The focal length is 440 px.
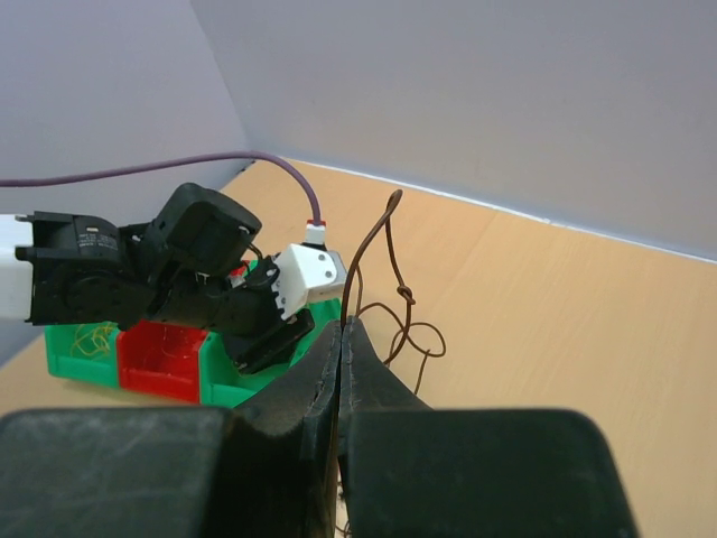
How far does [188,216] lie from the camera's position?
33.0 cm

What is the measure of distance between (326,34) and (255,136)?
337 millimetres

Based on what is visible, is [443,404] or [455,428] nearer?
[455,428]

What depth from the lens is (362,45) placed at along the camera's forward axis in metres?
0.614

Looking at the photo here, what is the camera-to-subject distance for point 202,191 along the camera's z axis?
1.118 ft

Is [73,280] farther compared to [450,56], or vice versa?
[450,56]

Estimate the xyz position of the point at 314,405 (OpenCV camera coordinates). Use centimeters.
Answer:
(-0.8, 2.3, 7.8)

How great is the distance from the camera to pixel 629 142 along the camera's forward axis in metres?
0.493

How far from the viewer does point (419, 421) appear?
33 mm

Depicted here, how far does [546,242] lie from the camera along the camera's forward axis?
0.593 meters

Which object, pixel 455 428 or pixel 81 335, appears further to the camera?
pixel 81 335

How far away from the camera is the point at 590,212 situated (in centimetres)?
58.3

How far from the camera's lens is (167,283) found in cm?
34.7

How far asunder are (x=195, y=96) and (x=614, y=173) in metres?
0.704

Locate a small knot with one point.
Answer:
(406,294)

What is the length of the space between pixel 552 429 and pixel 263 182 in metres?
0.853

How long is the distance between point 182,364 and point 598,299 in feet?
1.675

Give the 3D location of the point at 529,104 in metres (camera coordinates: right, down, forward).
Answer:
(0.204, -0.202, 0.532)
